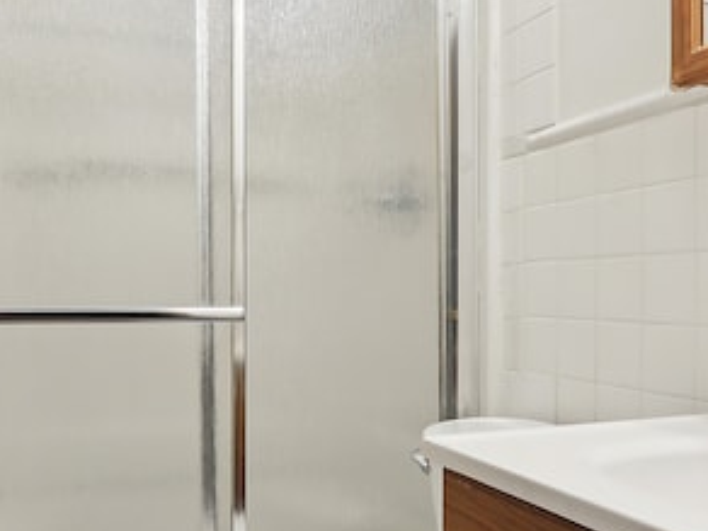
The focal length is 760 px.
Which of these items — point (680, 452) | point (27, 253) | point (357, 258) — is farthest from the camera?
point (357, 258)

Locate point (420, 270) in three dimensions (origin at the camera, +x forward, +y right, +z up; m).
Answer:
(1.80, 0.15, -0.01)

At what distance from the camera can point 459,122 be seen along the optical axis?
1.84m

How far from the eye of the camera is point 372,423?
5.68 feet

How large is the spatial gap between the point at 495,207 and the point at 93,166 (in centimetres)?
88

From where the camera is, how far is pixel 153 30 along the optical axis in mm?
1568

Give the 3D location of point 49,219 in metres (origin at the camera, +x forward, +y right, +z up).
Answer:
(1.47, -0.60, 0.09)

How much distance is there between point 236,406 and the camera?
1592mm

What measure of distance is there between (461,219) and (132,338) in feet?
2.65

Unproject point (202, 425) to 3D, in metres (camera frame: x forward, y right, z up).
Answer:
(1.57, -0.32, -0.34)

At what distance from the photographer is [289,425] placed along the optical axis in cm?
166

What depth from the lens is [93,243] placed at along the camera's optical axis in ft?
4.92

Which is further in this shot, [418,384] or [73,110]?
[418,384]

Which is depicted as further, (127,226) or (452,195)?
(452,195)

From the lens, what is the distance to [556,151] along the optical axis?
156 cm

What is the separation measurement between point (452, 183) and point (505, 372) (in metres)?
0.46

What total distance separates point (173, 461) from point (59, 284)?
0.43 metres

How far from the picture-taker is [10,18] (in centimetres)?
146

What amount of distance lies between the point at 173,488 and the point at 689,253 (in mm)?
1066

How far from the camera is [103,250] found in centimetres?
150

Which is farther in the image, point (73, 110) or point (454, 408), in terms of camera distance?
point (454, 408)

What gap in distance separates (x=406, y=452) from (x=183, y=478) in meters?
0.52

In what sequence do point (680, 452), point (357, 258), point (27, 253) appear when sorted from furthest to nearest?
point (357, 258) > point (27, 253) > point (680, 452)
